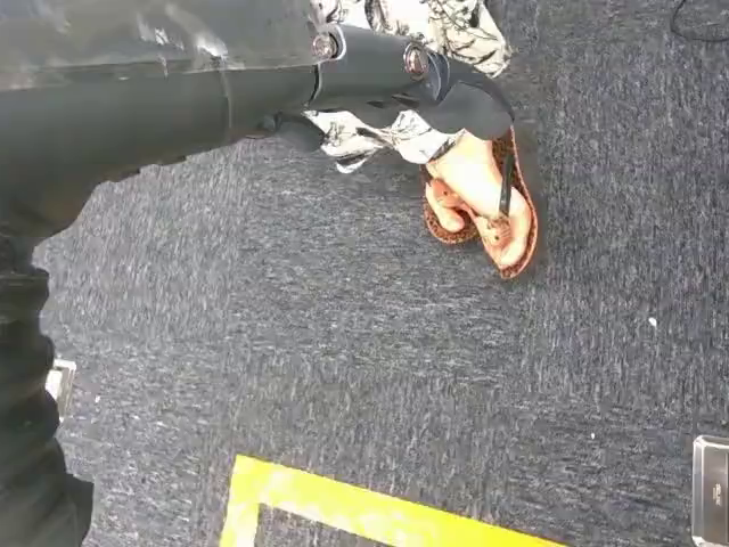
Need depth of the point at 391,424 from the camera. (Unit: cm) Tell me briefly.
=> The camera depth at the point at 391,424 is 68.8 cm.
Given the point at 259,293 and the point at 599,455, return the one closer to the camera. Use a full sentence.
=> Looking at the point at 259,293 and the point at 599,455, the camera sits closer to the point at 599,455.
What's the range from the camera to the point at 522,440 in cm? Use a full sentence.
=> From the look of it, the point at 522,440 is 60.5 cm from the camera.
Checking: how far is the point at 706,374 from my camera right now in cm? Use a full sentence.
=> In camera coordinates, the point at 706,374 has a depth of 52.9 cm.
